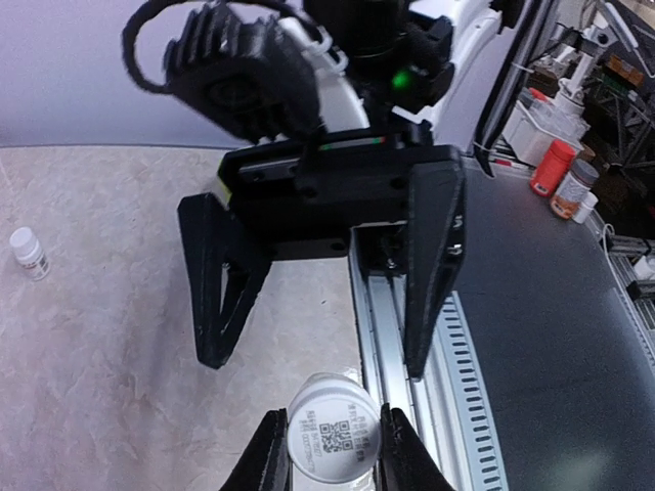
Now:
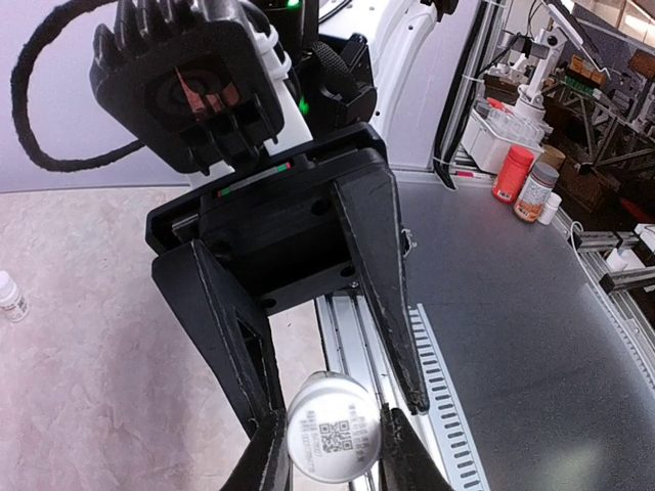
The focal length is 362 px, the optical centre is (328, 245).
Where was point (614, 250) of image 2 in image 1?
[642, 257]
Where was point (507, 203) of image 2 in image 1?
[543, 196]
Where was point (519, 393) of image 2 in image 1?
[544, 392]
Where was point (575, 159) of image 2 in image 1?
[605, 158]
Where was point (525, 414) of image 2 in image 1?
[548, 414]
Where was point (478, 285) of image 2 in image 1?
[512, 278]
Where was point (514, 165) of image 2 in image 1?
[555, 160]
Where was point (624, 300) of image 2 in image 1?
[648, 309]
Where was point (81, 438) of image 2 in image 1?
[99, 407]
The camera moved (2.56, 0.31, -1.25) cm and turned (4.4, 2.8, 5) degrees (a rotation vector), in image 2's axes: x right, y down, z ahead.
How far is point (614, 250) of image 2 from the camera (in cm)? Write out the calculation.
In image 1: (642, 257)
Lens distortion: too large to triangulate
Depth ≈ 57.6 cm
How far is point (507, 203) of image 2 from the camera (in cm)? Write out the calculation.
In image 1: (543, 196)
Lens distortion: too large to triangulate
Depth ≈ 65.7 cm
